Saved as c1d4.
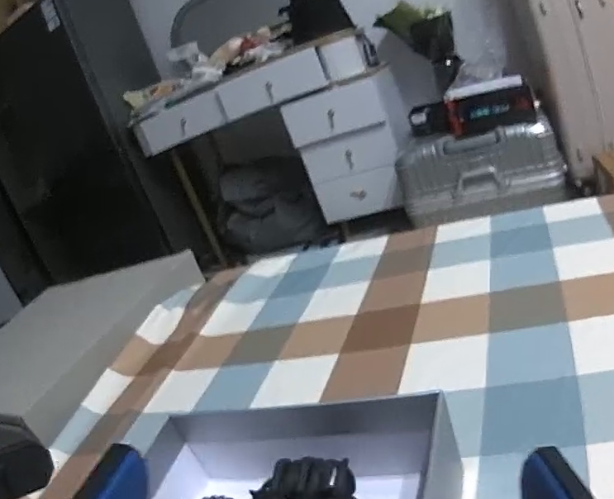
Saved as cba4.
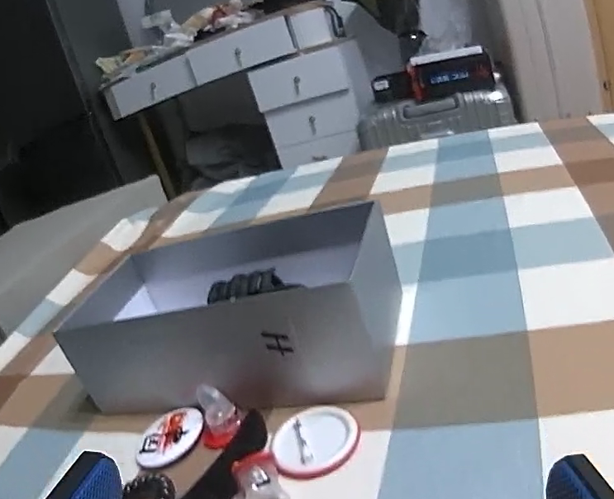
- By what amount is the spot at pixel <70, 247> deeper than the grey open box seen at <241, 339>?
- 0.35 metres
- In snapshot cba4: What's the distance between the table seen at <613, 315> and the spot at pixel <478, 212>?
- 0.17 metres
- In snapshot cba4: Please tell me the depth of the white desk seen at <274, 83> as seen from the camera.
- 1.71 metres
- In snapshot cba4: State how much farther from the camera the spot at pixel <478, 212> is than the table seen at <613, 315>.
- 0.16 metres
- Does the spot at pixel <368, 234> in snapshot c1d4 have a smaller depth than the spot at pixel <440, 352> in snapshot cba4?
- no
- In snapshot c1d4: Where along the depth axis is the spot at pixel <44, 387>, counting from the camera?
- 0.48 metres
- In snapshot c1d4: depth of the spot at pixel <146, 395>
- 0.48 metres
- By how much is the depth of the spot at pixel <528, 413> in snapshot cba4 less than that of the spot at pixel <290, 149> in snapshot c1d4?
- 1.97 metres
